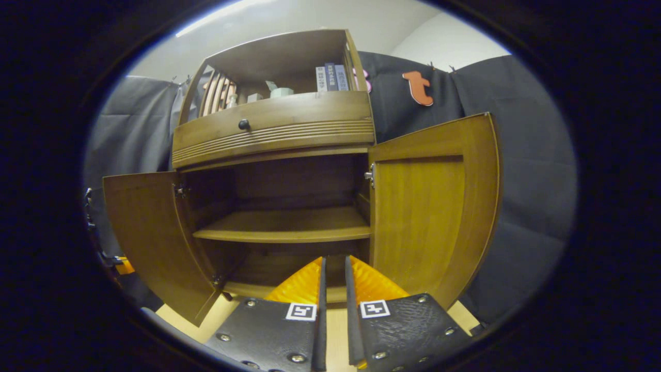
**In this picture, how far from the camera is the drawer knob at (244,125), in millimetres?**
About 266 mm.

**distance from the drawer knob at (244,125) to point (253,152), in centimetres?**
approx 7 cm

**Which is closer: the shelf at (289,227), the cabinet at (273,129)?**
Pretty sure it's the cabinet.

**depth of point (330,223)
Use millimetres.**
Its depth is about 453 mm.

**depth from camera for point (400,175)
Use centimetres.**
The camera is 22 cm from point (400,175).

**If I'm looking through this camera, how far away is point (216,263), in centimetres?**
39 cm.

